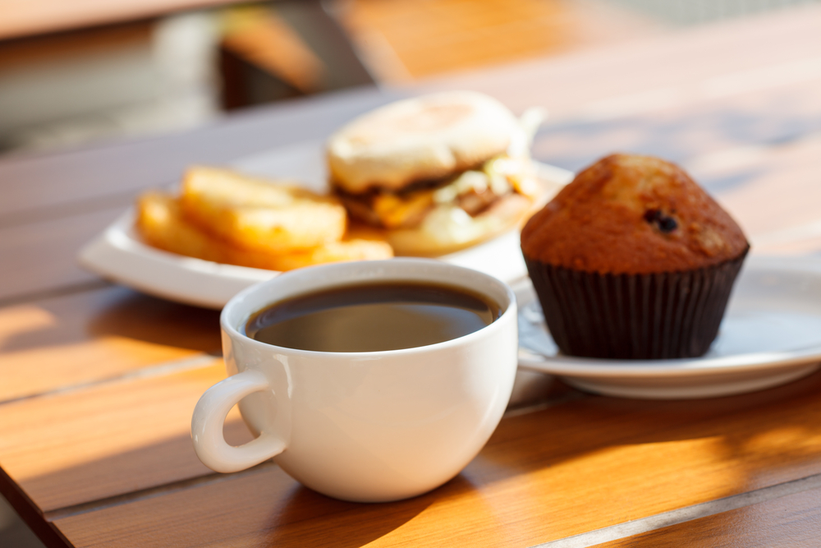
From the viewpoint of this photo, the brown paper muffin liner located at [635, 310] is 50.0 centimeters away.
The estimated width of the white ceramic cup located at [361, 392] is 10.4 centimeters.
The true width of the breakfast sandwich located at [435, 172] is 11.7 centimeters.
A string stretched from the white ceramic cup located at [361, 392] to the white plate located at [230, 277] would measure 19.1 centimeters.
